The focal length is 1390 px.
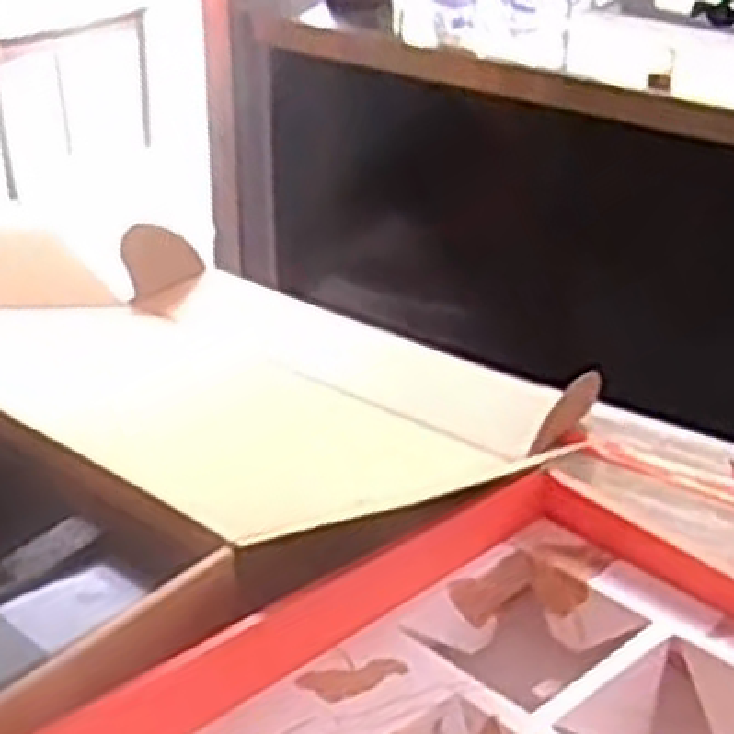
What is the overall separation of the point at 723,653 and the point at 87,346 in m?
0.51

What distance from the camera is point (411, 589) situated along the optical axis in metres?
0.68

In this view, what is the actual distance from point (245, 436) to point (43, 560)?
266mm

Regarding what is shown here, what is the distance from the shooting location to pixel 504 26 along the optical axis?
132.6 cm

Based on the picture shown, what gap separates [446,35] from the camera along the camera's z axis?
1.35m

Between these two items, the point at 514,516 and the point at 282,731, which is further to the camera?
the point at 514,516

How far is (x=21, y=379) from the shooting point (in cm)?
93.1

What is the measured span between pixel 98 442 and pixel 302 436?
0.14m

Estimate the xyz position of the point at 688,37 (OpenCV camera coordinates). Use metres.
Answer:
(0.282, -0.289, 1.238)

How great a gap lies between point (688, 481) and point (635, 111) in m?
0.48

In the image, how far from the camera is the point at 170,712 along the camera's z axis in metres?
0.61

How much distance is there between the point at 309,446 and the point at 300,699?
1.010ft

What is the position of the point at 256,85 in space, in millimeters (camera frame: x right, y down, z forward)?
(-116, -295, 1463)

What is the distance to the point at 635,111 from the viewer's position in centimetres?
122.7

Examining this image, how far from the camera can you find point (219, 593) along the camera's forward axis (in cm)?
64.1

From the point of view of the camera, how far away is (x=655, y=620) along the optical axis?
65.8 centimetres

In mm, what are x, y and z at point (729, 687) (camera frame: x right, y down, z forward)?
(164, 145, 631)

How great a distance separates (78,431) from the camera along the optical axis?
92.5 centimetres

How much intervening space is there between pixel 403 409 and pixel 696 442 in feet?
0.62
